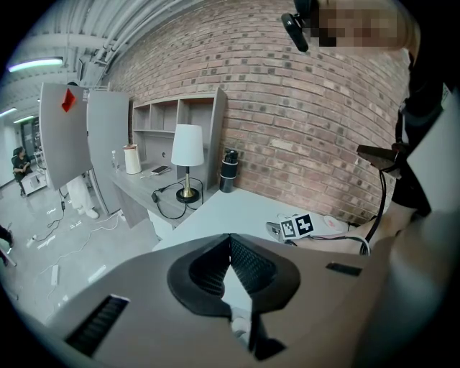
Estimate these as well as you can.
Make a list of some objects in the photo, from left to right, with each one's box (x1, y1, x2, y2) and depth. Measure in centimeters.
- white electric kettle: [123, 144, 142, 175], 68.3 cm
- grey wooden shelf: [132, 88, 226, 189], 70.1 cm
- smartphone: [152, 165, 170, 175], 83.3 cm
- white table lamp: [171, 124, 204, 203], 43.5 cm
- grey partition panel: [177, 100, 190, 124], 61.1 cm
- grey partition panel: [206, 88, 226, 188], 52.3 cm
- black tumbler bottle: [220, 150, 238, 193], 58.2 cm

